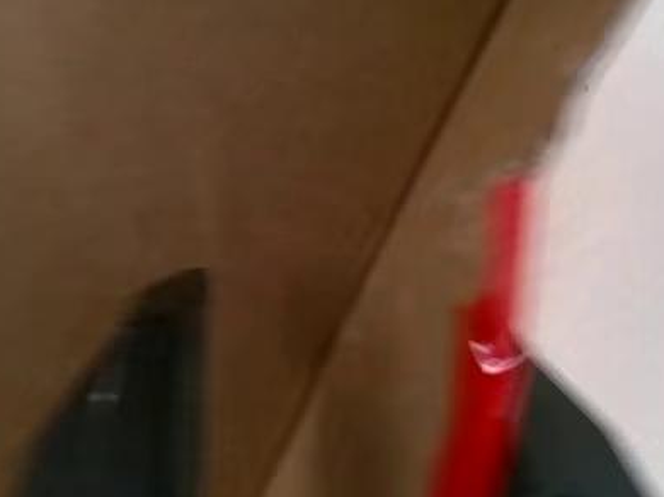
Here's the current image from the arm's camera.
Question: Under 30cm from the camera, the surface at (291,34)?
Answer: Yes

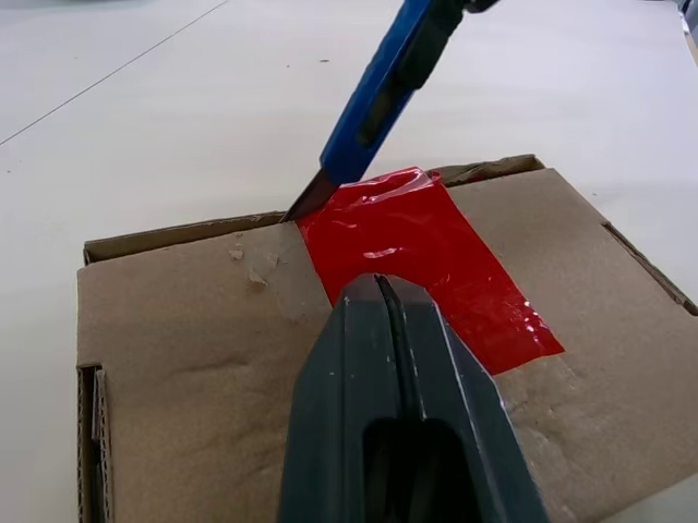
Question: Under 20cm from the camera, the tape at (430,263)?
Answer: Yes

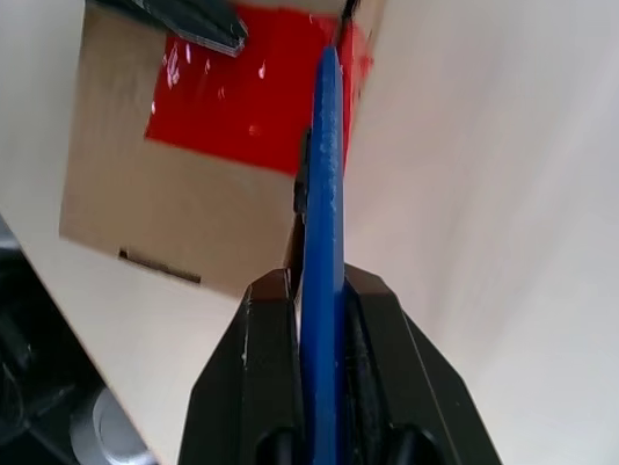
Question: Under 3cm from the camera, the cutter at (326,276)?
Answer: No

